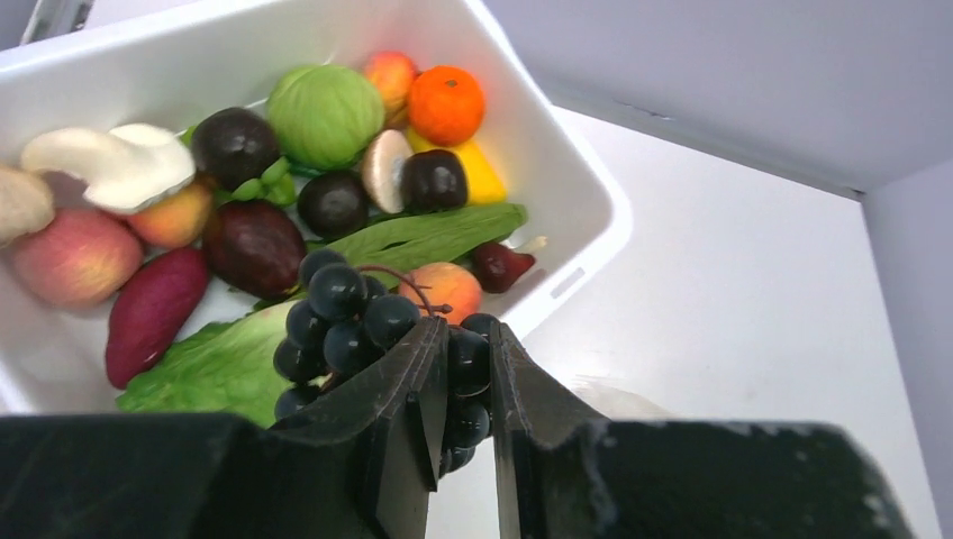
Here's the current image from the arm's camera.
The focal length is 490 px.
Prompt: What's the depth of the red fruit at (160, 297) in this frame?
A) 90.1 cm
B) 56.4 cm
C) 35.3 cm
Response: C)

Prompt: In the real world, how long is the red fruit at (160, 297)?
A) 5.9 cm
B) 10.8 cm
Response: B)

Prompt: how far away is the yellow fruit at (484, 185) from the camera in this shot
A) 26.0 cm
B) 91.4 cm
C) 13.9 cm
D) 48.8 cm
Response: D)

